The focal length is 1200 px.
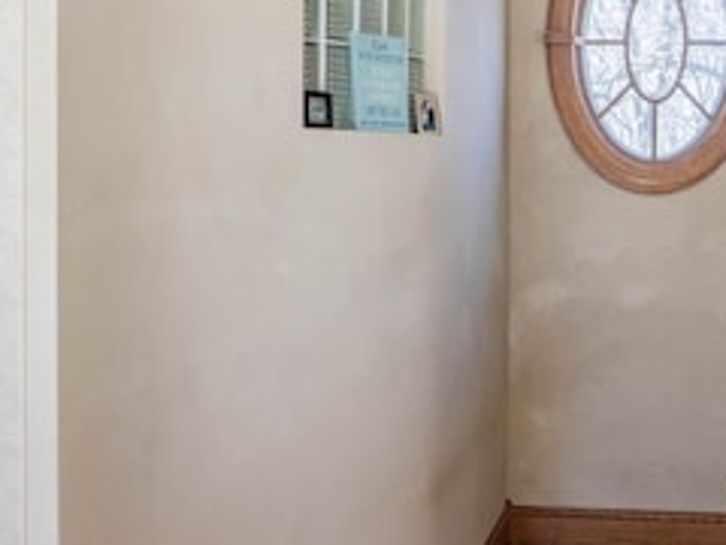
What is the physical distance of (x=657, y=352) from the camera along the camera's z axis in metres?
3.98

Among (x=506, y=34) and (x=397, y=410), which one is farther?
(x=506, y=34)

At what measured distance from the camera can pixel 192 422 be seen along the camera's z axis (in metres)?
2.28

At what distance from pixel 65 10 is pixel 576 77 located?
241 centimetres

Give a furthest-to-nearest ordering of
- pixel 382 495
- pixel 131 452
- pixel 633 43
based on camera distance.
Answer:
pixel 633 43, pixel 382 495, pixel 131 452

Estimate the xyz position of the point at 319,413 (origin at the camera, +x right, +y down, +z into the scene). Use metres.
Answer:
(-0.09, 0.30, 2.60)

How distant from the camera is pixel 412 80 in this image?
119 inches

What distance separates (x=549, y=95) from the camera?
4.01m

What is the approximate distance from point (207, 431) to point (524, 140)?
205 centimetres

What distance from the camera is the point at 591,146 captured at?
13.0ft

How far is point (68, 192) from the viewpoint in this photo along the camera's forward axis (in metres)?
1.92

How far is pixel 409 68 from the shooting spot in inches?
117

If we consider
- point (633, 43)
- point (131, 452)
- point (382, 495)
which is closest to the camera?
point (131, 452)

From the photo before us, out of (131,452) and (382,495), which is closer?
(131,452)

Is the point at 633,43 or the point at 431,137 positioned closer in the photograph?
the point at 431,137

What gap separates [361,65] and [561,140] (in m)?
1.46

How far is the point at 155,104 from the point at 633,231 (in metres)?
2.23

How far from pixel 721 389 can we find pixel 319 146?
78.7 inches

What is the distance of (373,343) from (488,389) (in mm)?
1065

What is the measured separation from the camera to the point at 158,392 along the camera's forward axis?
7.19 ft

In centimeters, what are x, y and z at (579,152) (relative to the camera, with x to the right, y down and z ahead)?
(74, -41, 399)

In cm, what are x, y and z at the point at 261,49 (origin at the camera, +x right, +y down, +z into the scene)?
(-20, -44, 241)

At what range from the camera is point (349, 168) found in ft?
8.70
